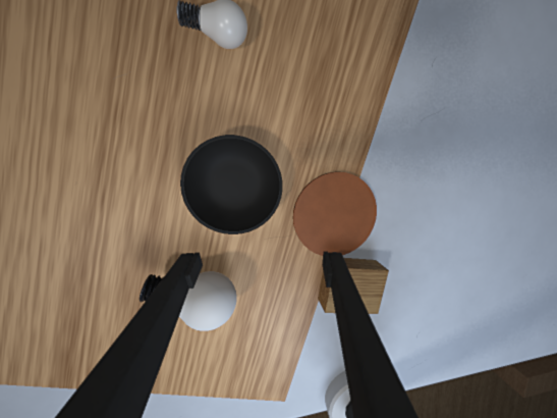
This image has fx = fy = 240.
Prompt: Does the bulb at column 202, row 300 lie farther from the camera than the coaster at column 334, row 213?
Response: no

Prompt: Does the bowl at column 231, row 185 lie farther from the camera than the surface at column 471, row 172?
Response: no

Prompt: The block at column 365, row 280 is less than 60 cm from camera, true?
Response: yes

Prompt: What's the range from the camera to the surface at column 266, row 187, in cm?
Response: Roughly 24 cm.

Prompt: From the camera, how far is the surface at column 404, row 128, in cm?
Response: The camera is 25 cm from the surface at column 404, row 128.

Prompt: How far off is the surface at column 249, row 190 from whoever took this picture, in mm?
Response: Somewhere near 241 mm.

